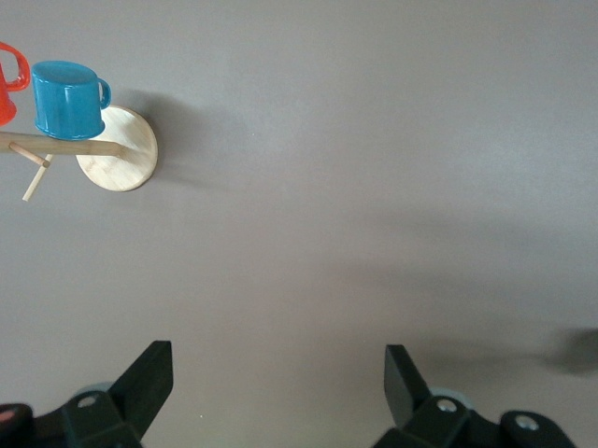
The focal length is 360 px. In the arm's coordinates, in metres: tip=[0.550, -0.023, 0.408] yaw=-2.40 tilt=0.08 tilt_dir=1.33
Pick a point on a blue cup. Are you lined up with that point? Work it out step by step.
Blue cup: at (67, 88)
Spot straight below the gripper: (313, 232)
Gap right in the image ≈ -0.267 m
Gap up in the image ≈ 0.191 m
Image right, in the arm's axes = (cos(yaw), sin(yaw)) = (cos(-2.40), sin(-2.40)) = (-0.737, -0.675)
Image up, in the arm's axes = (-sin(yaw), cos(yaw)) = (0.675, -0.737)
Move = gap right · image right + gap up · image up = -0.267 · (-0.737, -0.675) + 0.191 · (0.675, -0.737) = (0.326, 0.039) m
Target = tip + move = (0.550, -0.023) + (0.326, 0.039) = (0.876, 0.016) m
Length of the move = √(0.326² + 0.039²) = 0.328 m
Lined up (within 0.02 m)? 0.328 ≥ 0.02, so no
